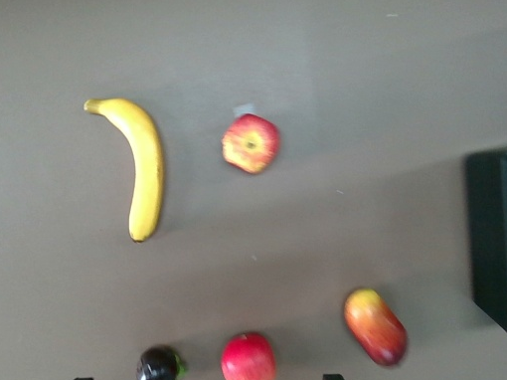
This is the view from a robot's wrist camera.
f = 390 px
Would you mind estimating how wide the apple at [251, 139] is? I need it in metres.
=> 0.062 metres
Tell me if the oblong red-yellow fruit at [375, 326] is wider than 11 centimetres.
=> no
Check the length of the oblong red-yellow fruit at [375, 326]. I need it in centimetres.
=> 11.2 centimetres
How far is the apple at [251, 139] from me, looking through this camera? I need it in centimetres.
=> 45.1 centimetres
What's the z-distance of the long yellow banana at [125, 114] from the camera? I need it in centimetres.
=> 47.3 centimetres
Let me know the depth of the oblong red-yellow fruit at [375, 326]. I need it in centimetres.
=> 51.7 centimetres
